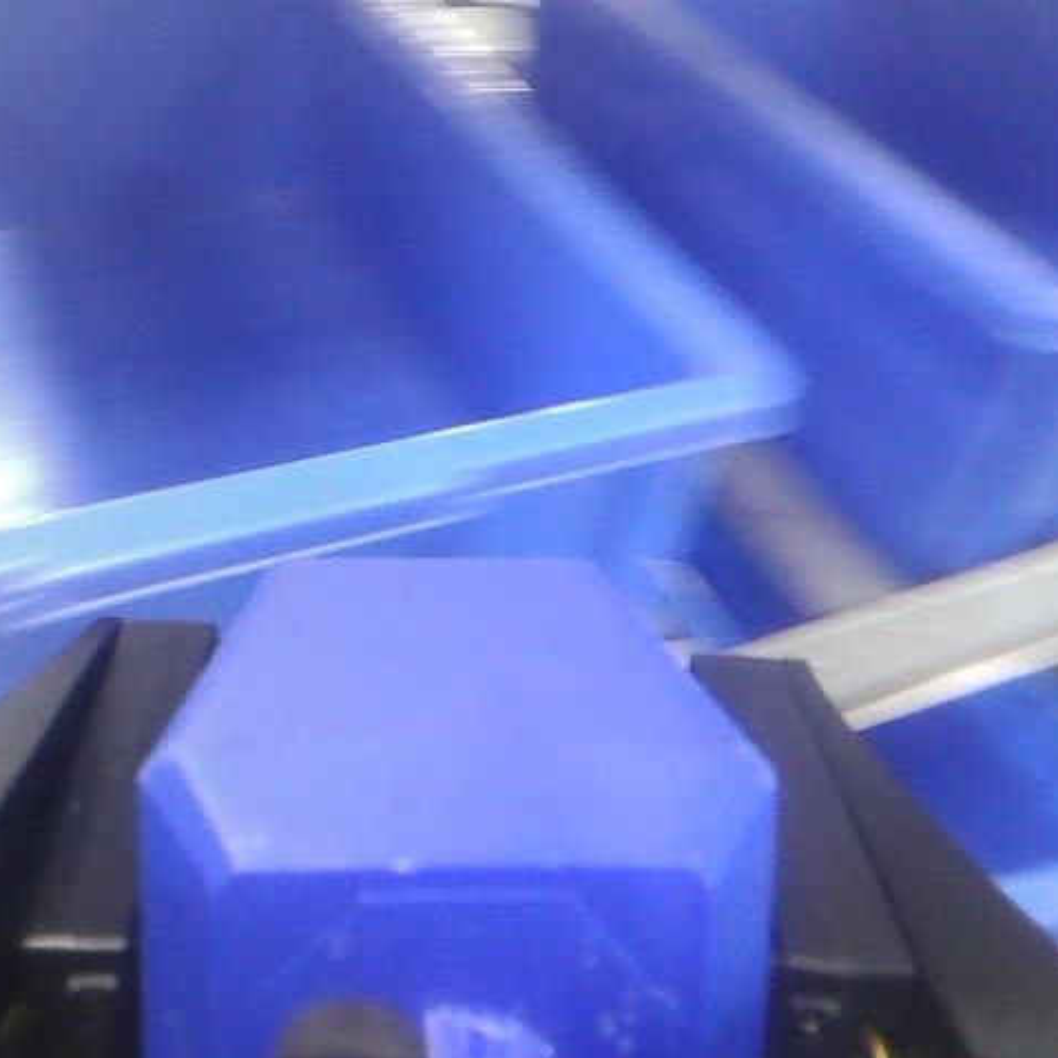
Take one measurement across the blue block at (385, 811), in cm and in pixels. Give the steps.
Real size ~ 4.3 cm
Edges: (142, 811), (771, 811)
Size in pixels = 771 - 142 = 629 px
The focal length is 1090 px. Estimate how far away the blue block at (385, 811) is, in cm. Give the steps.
Distance from the camera = focal length * real size / size in pixels = 1090 * 4.3 / 629 = 7.5 cm
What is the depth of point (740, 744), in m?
0.080
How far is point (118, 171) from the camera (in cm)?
67.6
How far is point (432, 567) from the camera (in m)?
0.111
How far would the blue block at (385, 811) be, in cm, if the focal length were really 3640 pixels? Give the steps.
Distance from the camera = focal length * real size / size in pixels = 3640 * 4.3 / 629 = 24.9 cm
